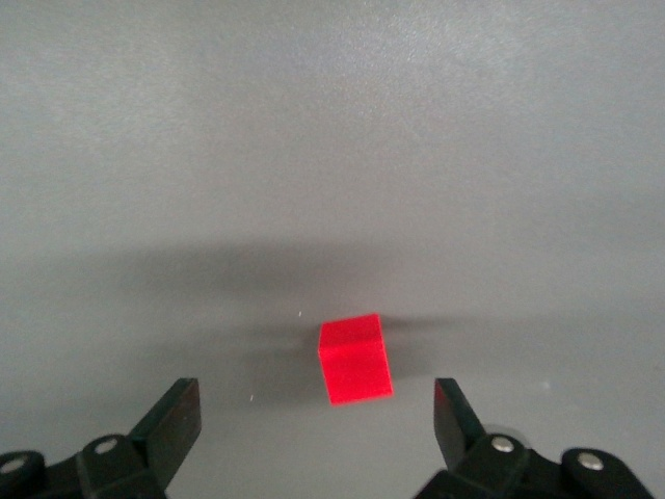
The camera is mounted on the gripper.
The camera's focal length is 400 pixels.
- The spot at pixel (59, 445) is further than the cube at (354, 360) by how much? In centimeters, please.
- 6.1 centimeters
